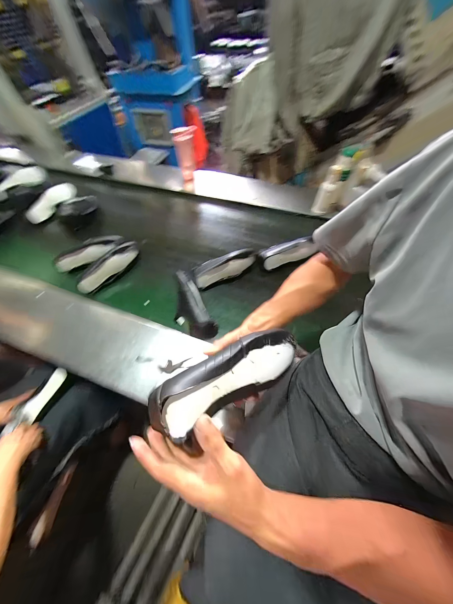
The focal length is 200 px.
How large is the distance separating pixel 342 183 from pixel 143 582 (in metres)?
1.776

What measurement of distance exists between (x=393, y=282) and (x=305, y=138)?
51.71 inches

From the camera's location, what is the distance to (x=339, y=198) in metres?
0.916

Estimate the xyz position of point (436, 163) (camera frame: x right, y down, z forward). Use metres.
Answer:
(0.200, -0.132, 0.189)

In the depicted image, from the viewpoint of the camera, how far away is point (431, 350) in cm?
20.3

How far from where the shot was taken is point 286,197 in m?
1.032

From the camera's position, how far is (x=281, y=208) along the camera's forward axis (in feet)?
3.357

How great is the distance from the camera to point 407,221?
0.218 meters

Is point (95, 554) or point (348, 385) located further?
point (95, 554)

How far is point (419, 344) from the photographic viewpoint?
0.215 m

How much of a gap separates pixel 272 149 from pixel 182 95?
1369mm

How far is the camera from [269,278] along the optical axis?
0.824 m

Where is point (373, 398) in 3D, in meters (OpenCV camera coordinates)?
(0.234, 0.154, 0.317)

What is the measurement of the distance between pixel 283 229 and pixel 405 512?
957 millimetres

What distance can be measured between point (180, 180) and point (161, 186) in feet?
0.465

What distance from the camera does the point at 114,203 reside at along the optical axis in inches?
43.37

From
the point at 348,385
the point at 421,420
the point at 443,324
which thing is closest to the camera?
the point at 443,324

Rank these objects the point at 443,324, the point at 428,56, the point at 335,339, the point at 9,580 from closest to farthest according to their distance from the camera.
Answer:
the point at 443,324 → the point at 335,339 → the point at 9,580 → the point at 428,56

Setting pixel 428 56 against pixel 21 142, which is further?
pixel 21 142

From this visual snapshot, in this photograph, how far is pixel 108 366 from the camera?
2.079 feet

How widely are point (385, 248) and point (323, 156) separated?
1.344m

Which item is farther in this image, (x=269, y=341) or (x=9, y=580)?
(x=9, y=580)

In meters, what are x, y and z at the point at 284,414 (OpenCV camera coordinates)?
(0.122, 0.237, 0.418)
